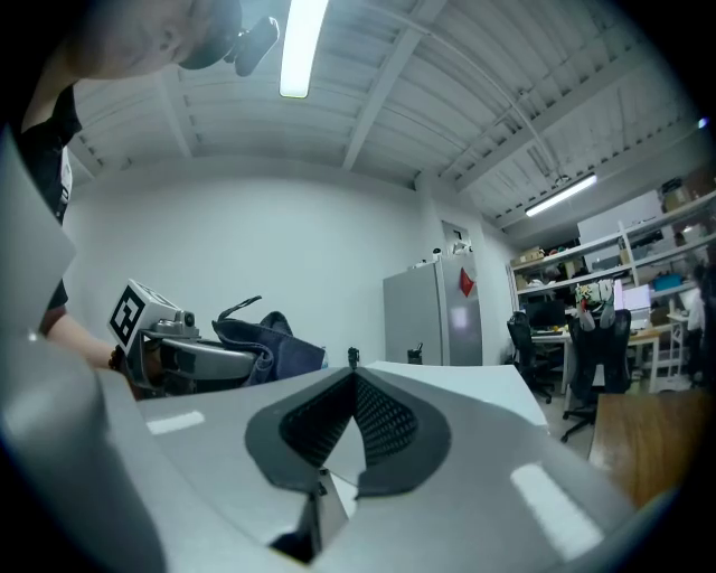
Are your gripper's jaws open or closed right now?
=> The gripper is open, with a gap between its two dark fingers.
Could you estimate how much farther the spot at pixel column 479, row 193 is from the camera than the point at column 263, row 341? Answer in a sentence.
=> Subtracting the depth of the point at column 263, row 341 from that of the spot at pixel column 479, row 193 gives 1.93 metres.
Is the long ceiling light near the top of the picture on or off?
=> switched on
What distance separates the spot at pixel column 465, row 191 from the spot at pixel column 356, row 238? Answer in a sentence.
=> The straight-line distance between the spot at pixel column 465, row 191 and the spot at pixel column 356, row 238 is 1.93 metres.
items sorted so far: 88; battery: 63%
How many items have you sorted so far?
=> You gave me a count of 88 items sorted so far.
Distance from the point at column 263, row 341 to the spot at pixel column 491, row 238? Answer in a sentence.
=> The direct distance between the spot at pixel column 491, row 238 and the point at column 263, row 341 works out to 3.43 metres.
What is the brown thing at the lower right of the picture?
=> It is a brown wooden surface, like a tabletop.
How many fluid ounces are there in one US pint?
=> There are 16 US fluid ounces in one US pint.
